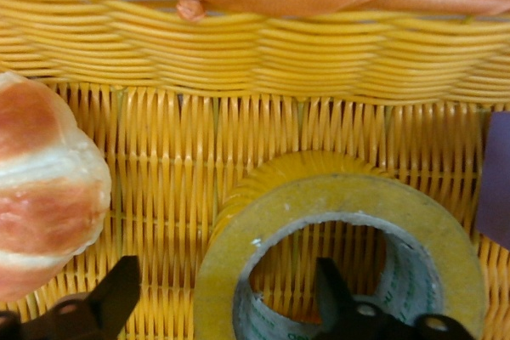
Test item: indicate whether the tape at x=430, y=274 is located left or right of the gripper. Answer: Easy: right.
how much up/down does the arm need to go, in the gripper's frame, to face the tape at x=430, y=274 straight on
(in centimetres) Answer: Around 2.1 cm up, I think.
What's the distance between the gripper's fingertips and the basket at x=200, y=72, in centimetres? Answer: About 10.1 cm straight-line.
